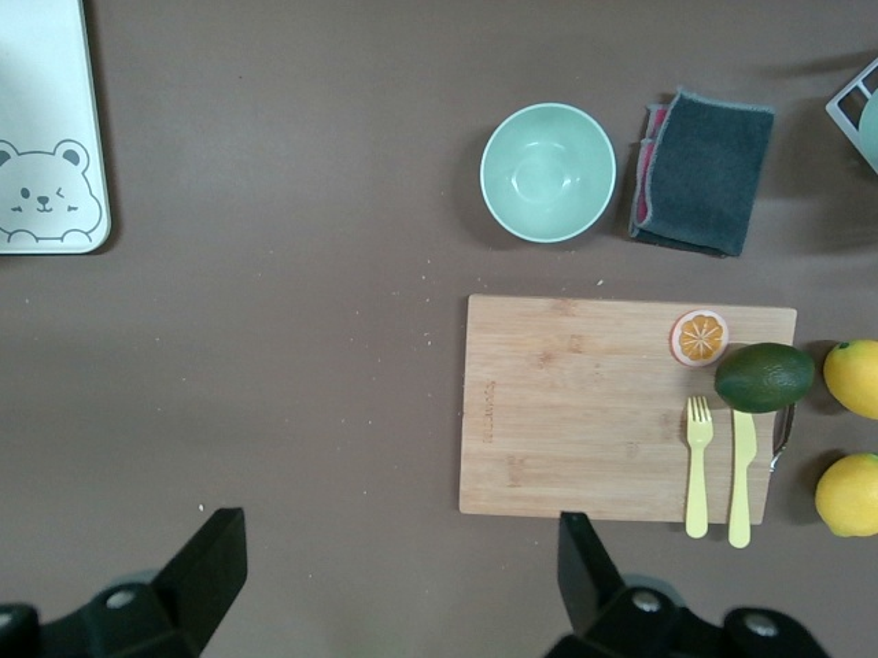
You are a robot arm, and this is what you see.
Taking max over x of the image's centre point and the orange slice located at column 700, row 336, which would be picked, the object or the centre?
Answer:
the object
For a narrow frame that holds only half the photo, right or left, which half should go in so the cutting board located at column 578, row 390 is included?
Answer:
right
